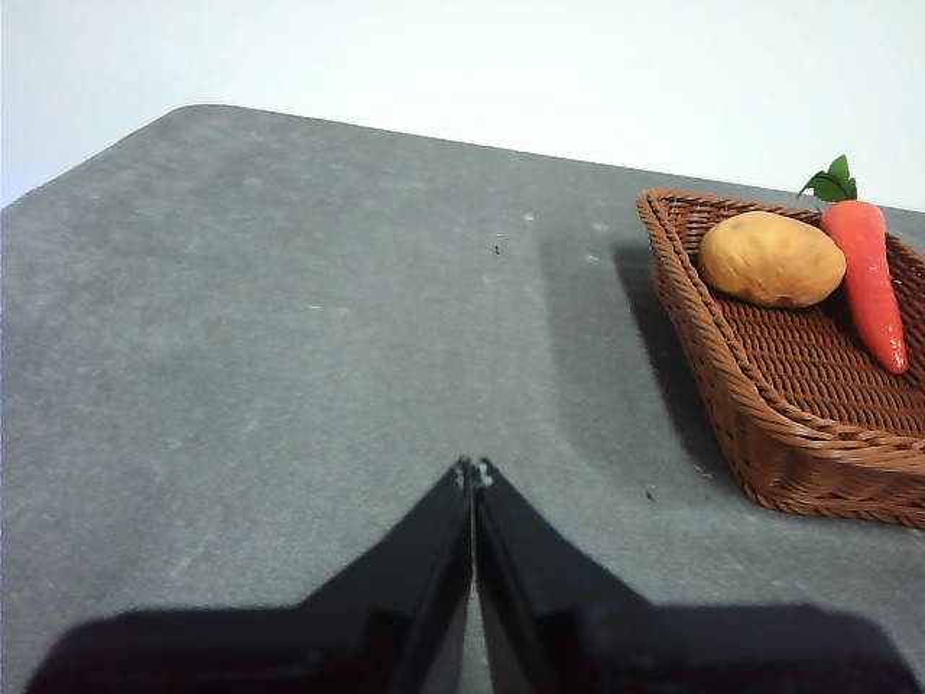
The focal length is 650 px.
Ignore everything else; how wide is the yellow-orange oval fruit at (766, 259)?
~60 millimeters

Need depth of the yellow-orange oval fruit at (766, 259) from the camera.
~430 millimeters

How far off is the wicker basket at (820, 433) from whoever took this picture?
~255 millimeters

